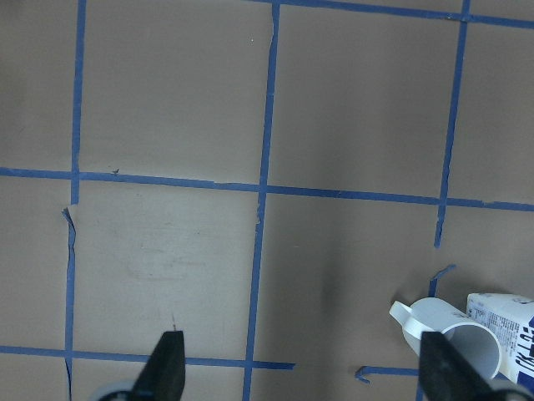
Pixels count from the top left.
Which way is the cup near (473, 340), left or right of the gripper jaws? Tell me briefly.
Hmm, right.
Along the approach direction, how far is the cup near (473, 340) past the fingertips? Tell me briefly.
30.3 centimeters.
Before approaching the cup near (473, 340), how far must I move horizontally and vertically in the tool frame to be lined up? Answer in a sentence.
Move the gripper 23.7 centimeters right and 14.8 centimeters down.
